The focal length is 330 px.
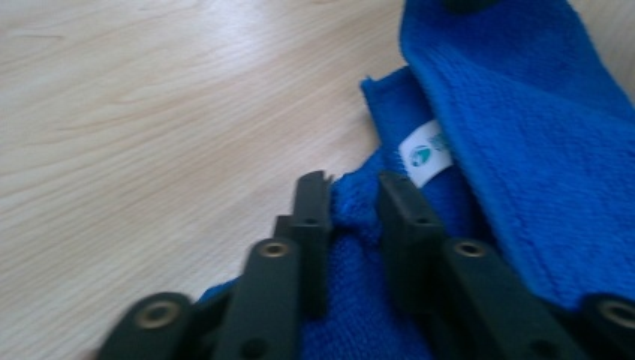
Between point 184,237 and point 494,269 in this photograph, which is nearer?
point 494,269

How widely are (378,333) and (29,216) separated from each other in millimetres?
117

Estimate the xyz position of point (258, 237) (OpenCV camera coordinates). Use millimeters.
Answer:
(-20, 20, 112)

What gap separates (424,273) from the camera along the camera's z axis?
0.245 feet

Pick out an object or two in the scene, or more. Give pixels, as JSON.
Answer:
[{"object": "white sewn label", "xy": [426, 153]}, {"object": "towel", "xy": [523, 150]}]

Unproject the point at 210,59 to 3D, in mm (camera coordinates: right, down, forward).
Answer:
(-50, -56, 151)

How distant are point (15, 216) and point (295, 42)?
13.3 centimetres

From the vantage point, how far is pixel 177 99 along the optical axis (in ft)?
0.451

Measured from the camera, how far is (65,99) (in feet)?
0.430

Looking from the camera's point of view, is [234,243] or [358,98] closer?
[234,243]

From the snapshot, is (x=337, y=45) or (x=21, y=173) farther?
(x=337, y=45)

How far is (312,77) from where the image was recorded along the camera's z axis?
5.99 inches

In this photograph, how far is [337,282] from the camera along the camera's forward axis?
3.32 inches

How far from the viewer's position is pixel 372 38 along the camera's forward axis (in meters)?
0.172

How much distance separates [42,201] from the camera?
0.360 feet

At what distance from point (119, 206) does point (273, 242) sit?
7.1 centimetres

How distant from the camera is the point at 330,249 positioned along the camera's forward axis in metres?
0.090

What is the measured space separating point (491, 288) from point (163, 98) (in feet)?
0.445
